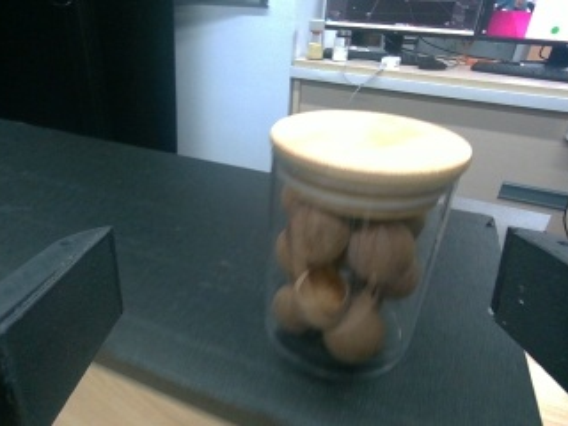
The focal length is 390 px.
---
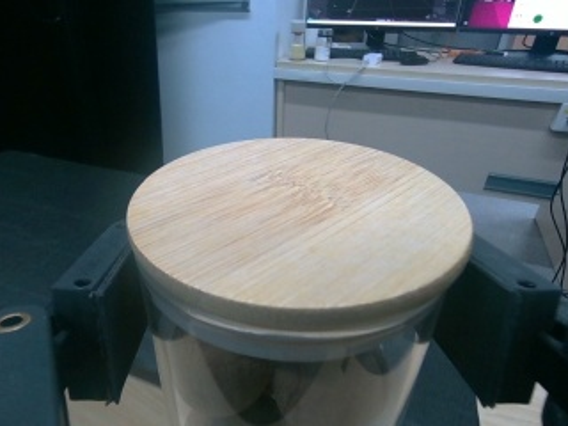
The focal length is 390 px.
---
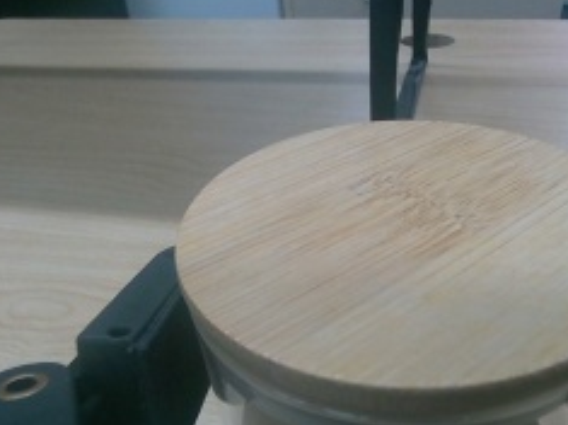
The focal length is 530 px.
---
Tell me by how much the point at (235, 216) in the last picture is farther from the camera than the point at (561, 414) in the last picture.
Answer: 0.021 m
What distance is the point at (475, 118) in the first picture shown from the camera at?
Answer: 1.295 m
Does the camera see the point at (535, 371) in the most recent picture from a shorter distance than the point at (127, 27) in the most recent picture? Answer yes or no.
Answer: yes
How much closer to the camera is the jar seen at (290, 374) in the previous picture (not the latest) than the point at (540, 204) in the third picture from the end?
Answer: 1.285 m
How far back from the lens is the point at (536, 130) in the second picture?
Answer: 1.303 m
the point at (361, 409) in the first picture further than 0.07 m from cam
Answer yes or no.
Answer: yes
